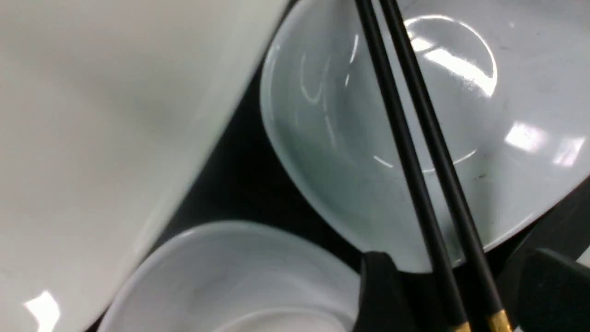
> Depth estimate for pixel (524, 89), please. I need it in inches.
6.9 in
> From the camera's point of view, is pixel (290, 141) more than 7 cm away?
Yes
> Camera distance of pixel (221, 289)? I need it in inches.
7.5 in
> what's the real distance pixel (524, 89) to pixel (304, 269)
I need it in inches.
4.7 in
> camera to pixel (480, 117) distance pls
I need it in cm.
18.2 cm
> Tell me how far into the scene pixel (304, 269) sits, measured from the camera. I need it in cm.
18.2 cm
